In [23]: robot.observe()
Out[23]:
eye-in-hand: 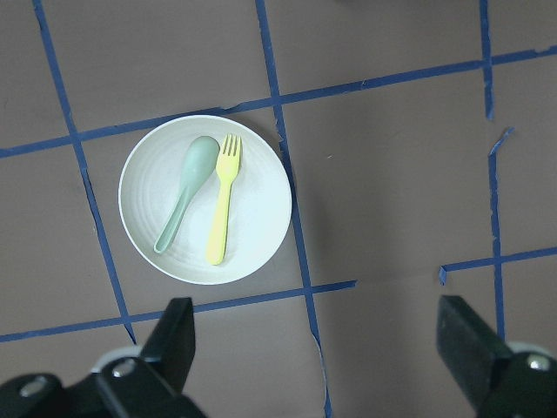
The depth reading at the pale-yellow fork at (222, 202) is 480 mm.
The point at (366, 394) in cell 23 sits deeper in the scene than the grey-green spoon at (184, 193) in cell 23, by 74 mm.
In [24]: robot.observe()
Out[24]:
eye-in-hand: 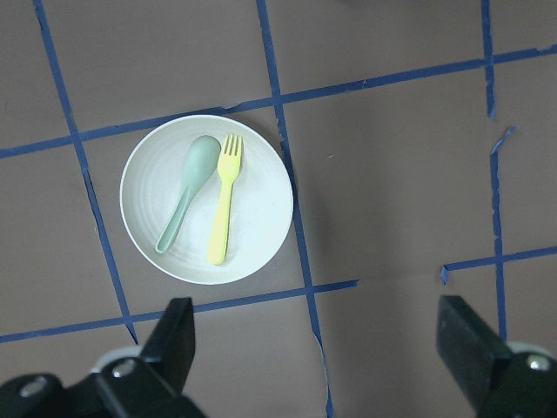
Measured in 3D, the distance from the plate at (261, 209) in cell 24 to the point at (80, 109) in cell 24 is 238 mm.
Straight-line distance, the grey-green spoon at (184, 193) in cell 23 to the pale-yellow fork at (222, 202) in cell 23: 46 mm.
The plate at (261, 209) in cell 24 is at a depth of 491 mm.
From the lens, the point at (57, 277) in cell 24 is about 514 mm away.
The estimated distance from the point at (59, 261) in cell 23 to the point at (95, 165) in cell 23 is 134 mm.
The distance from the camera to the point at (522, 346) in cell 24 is 529 mm.
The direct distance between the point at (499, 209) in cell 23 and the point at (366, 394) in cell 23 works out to 297 mm.
